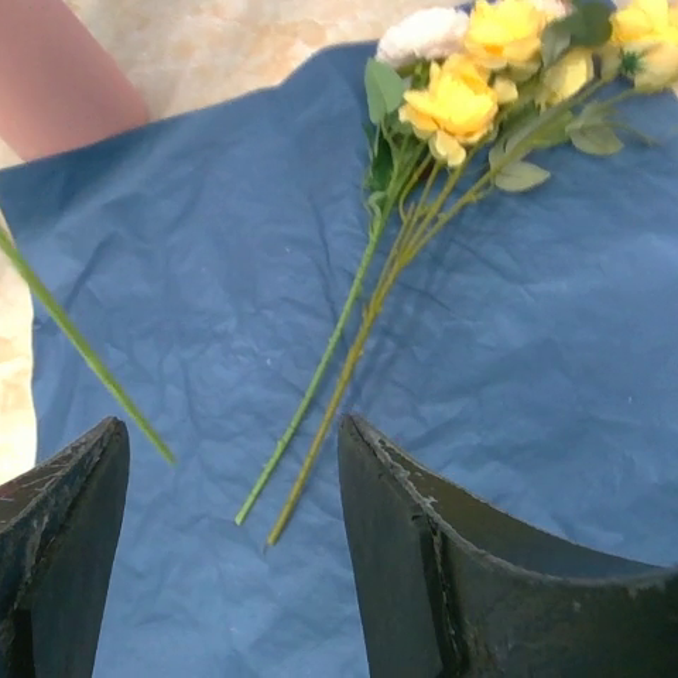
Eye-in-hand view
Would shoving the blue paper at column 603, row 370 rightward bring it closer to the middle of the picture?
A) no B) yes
A
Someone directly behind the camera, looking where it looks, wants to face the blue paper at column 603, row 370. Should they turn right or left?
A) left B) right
B
